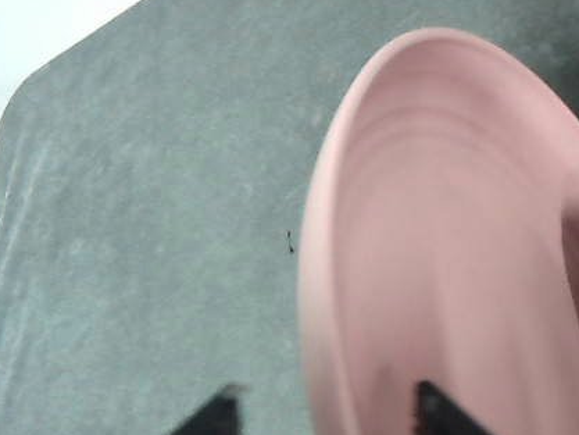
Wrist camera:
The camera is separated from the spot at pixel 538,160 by 21.9 centimeters.
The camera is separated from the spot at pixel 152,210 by 48.9 centimeters.
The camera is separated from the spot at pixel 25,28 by 63.2 centimeters.
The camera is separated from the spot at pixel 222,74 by 49.2 centimeters.
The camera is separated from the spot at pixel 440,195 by 18.1 centimeters.
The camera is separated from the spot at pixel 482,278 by 18.9 centimeters.
